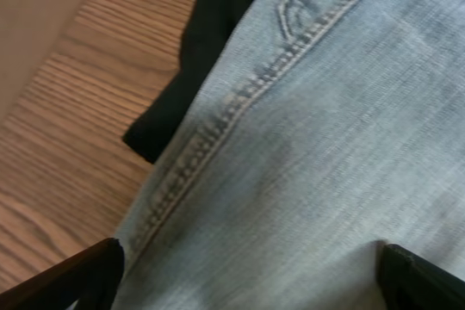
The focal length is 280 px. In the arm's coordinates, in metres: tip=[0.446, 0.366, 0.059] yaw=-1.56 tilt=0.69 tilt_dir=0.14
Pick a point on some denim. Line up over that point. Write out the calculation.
Denim: at (349, 145)
Where the gripper would land: (253, 252)
Error right in the picture ~ 0.036 m
Error up in the picture ~ 0.040 m
Picture right, in the arm's axes = (cos(yaw), sin(yaw)) = (cos(-1.56), sin(-1.56)) = (0.011, -1.000)
Picture up, in the arm's axes = (-sin(yaw), cos(yaw)) = (1.000, 0.011)
Move = error right * picture right + error up * picture up = 0.036 * (0.011, -1.000) + 0.040 * (1.000, 0.011) = (0.040, -0.036) m
New position = tip + move = (0.446, 0.366) + (0.040, -0.036) = (0.486, 0.330) m
Length of the move = sqrt(0.040**2 + (-0.036)**2) = 0.054 m
Lined up before the move (within 0.02 m)? 0.054 >= 0.02, so no
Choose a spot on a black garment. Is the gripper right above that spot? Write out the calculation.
Black garment: at (145, 127)
Where the gripper would land: (253, 252)
Error right in the picture ~ -0.052 m
Error up in the picture ~ 0.053 m
Picture right, in the arm's axes = (cos(yaw), sin(yaw)) = (cos(-1.56), sin(-1.56)) = (0.011, -1.000)
Picture up, in the arm's axes = (-sin(yaw), cos(yaw)) = (1.000, 0.011)
Move = error right * picture right + error up * picture up = -0.052 * (0.011, -1.000) + 0.053 * (1.000, 0.011) = (0.052, 0.053) m
New position = tip + move = (0.446, 0.366) + (0.052, 0.053) = (0.498, 0.419) m
Length of the move = sqrt(0.052**2 + 0.053**2) = 0.074 m
Lined up (within 0.02 m)? 0.074 >= 0.02, so no
